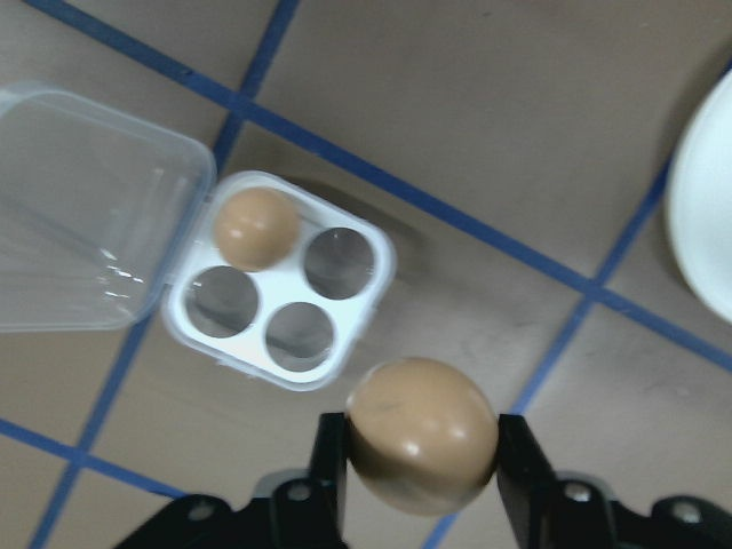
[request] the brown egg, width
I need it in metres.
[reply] 0.040
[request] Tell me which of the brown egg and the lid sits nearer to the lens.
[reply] brown egg
